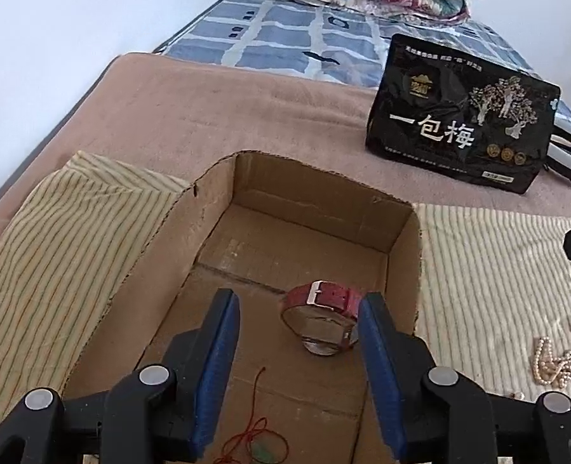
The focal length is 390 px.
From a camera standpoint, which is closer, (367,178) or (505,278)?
(505,278)

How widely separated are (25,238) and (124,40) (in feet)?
1.335

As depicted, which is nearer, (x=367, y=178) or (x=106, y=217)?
(x=106, y=217)

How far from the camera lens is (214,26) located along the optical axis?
0.793 m

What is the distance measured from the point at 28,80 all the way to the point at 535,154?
618 millimetres

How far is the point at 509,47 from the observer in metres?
1.124

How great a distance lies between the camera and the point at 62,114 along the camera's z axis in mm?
438

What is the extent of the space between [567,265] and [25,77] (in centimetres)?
65.2

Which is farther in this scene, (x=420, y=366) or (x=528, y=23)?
(x=528, y=23)

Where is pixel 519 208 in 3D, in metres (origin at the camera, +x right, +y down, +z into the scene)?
(0.297, -0.025, 0.434)

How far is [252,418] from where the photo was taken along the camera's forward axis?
0.759 feet

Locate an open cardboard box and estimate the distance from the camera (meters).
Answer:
(406,259), 0.293 meters

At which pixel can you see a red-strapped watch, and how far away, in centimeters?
(324,303), 24.0 centimeters

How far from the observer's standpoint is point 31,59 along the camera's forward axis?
13.51 inches

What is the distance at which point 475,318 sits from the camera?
31.0cm

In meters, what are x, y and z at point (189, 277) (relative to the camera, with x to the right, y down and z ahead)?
(-0.075, 0.036, 0.300)

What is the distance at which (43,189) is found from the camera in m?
0.337

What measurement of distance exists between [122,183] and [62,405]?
1.048 feet

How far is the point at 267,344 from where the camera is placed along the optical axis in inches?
10.68
